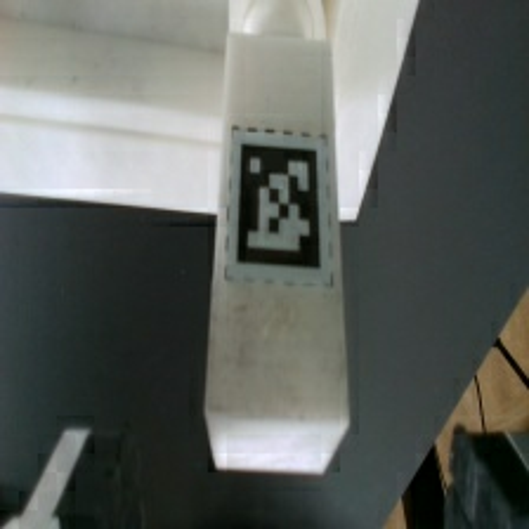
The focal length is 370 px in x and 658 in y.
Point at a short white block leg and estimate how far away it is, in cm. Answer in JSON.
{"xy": [277, 386], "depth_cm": 7.9}
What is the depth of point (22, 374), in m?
0.244
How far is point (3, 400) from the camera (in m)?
0.255
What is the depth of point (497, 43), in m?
0.168
